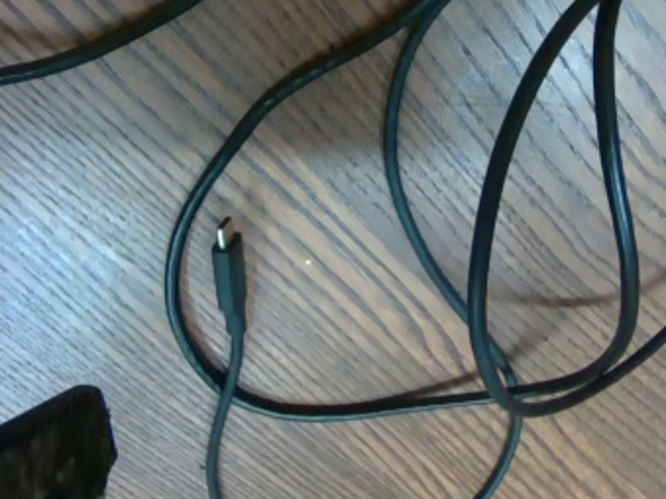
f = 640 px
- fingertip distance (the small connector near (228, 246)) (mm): 124
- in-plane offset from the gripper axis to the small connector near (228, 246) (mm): 61 to the left / 31 down
